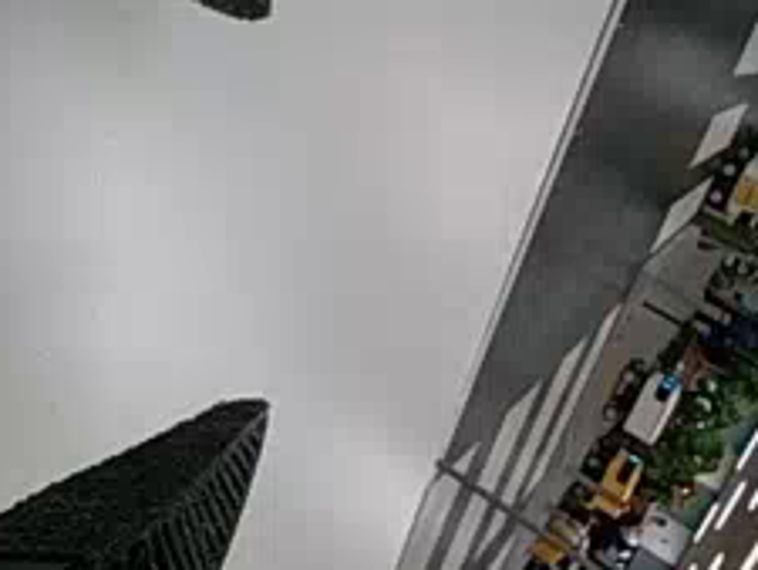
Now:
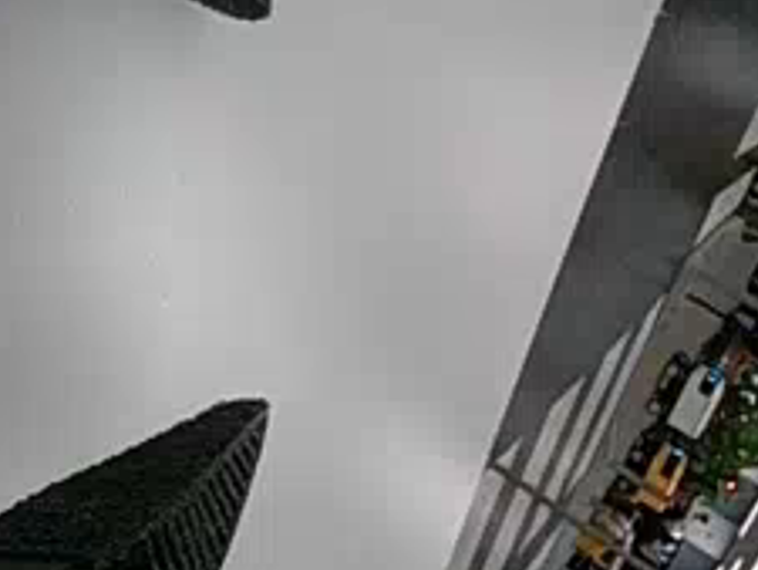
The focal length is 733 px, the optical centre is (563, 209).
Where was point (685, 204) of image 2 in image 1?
[642, 212]
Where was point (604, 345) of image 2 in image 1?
[561, 352]
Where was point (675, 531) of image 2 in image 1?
[631, 537]
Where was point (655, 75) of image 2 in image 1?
[612, 86]
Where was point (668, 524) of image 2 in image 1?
[624, 530]
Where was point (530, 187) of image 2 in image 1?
[480, 198]
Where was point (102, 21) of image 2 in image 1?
[122, 67]
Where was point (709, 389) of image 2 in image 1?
[664, 395]
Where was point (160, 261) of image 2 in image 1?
[156, 262]
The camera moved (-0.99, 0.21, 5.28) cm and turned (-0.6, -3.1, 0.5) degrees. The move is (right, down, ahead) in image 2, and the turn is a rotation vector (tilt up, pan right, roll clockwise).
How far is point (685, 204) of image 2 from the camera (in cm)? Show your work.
Same point in image 1: (642, 212)
Lens distortion: small
Corrected for the turn = (642, 212) rotated by (0.6, 3.1, -0.5) degrees = (682, 203)
Shift in x = 682 − 685 = -3 px, too small to triangulate
Depth by eye ≈ 538.2 cm
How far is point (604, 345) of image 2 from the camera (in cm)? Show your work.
Same point in image 1: (561, 352)
Lens distortion: small
Corrected for the turn = (561, 352) rotated by (0.6, 3.1, -0.5) degrees = (602, 344)
Shift in x = 602 − 604 = -2 px, too small to triangulate
Depth by eye ≈ 512.5 cm
